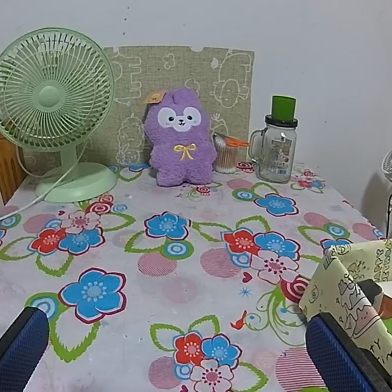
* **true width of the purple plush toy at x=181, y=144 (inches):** 4.8
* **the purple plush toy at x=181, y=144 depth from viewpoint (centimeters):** 60.7
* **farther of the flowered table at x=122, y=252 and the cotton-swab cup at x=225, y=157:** cotton-swab cup
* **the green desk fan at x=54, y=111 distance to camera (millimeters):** 444
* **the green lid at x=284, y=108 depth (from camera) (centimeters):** 58.5
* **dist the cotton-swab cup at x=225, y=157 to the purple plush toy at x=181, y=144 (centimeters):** 12.5
